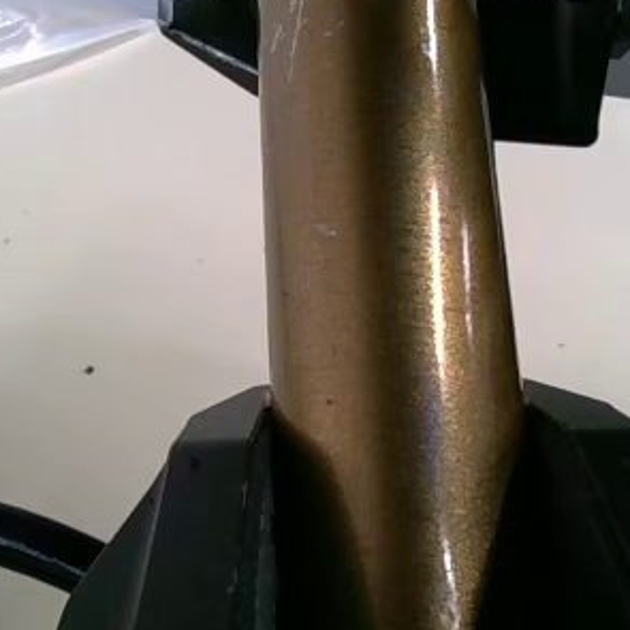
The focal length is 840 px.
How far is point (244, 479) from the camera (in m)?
0.072
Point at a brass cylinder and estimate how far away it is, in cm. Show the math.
Position in the image: (398, 400)
Edge pixels: (273, 381), (518, 372)
Apparent size = sqrt((518 - 273)^2 + (381 - 372)^2) = 245 px
Physical size: about 2.4 cm
Depth = focal length * physical size / apparent size = 840 * 2.4 / 245 = 8.2 cm
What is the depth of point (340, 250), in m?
0.084
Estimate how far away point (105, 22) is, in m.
0.533
